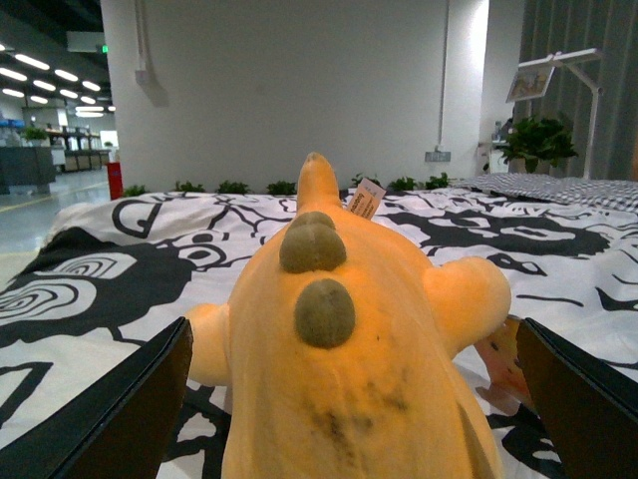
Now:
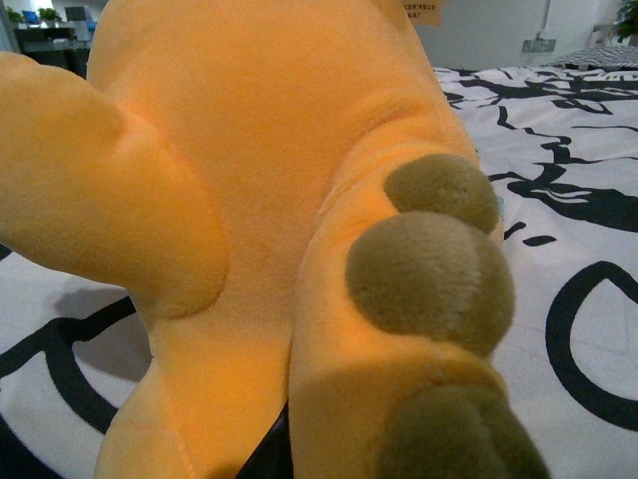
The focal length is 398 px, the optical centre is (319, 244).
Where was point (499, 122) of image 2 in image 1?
hidden
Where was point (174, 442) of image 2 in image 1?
out of view
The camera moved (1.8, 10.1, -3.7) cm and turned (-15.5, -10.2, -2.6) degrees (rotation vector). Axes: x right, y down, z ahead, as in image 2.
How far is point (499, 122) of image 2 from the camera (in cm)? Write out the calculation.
Match in image 1: hidden, so can't triangulate
Estimated depth ≈ 46.6 cm
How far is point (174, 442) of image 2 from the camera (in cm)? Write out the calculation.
Match in image 1: out of view, so can't triangulate
Estimated depth ≈ 9.1 cm
